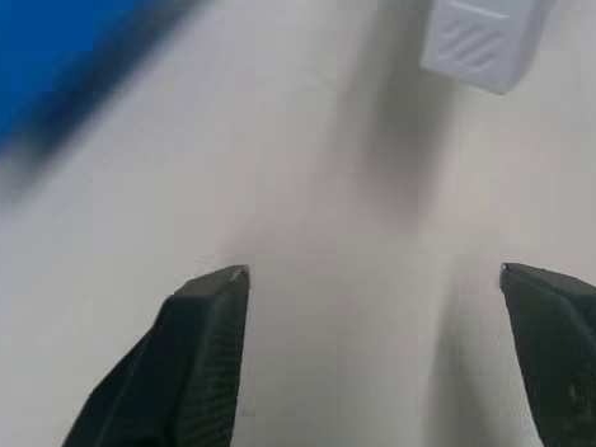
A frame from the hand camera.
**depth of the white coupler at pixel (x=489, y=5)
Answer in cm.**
8.5 cm

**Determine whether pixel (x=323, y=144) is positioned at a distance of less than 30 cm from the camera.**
Yes

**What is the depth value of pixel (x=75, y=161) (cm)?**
15.4 cm

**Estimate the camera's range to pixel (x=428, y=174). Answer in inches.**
5.8 in

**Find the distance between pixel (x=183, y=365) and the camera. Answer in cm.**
6.7 cm

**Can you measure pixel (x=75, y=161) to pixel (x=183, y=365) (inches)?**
4.2 in

